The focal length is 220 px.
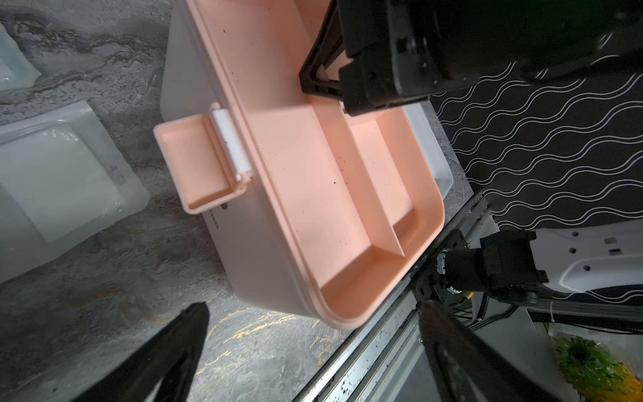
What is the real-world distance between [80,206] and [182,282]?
95 millimetres

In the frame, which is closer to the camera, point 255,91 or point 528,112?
point 255,91

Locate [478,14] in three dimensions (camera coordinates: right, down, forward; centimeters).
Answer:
(6.2, -6.3, 8.5)

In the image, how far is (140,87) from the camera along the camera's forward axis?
22.4 centimetres

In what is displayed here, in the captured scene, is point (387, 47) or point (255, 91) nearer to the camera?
point (387, 47)

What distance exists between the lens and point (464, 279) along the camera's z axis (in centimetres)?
36.1

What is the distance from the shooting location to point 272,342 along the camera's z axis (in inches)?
8.84

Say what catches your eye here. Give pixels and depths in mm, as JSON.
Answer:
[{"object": "peach plastic tray", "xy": [313, 181], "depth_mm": 174}]

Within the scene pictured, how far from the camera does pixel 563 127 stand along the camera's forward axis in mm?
453

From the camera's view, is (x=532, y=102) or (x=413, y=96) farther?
(x=532, y=102)

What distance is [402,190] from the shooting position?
223 mm

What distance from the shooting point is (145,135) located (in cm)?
21.5

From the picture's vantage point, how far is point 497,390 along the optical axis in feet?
0.191

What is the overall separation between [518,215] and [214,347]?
0.694 metres

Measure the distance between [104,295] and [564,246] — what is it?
1.606 feet

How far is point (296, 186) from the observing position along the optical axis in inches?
6.51

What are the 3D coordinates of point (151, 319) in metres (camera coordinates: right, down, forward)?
(-0.133, 0.098, 0.181)

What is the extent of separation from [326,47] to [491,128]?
581 millimetres
